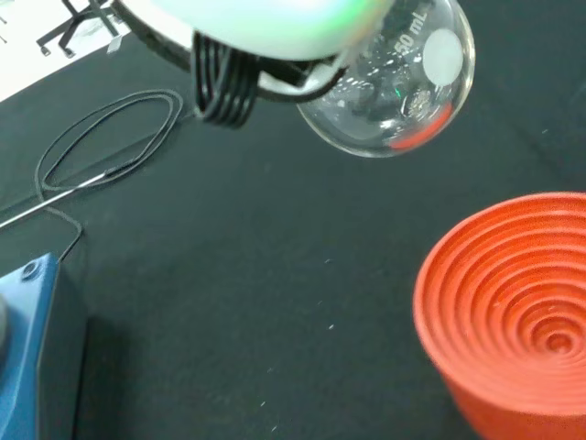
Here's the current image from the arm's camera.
Can you tell how far the spot at 89,257 is from the camera in centimeters? No need to be exact. Digits only.

44

How far back from the lens is the spot at 120,86 in centimeters? No need to be exact. Digits only.

66

More than 20 centimeters between the camera and the spot at 366,211? Answer yes or no.

Yes.

Estimate depth: the spot at 318,268. Answer in centimeters. No need to be exact. Digits only.

33

How far away does the spot at 54,186 sit from the point where this was shot in centimeters? No need to be exact. Digits only.

55

what depth is the spot at 293,218 at
Answer in centimeters. No need to be exact. Digits only.

37

